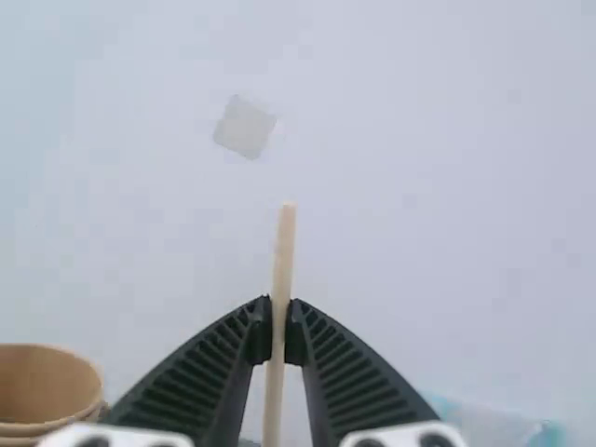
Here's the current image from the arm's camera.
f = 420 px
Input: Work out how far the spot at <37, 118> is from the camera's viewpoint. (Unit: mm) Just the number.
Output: 467
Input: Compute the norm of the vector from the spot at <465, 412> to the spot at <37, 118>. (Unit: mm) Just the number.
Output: 600
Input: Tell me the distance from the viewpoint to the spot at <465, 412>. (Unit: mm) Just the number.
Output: 513
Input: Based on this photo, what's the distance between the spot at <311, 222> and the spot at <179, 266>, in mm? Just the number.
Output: 162
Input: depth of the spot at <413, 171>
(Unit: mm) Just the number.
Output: 481
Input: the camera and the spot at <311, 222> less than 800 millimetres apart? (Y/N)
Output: Y
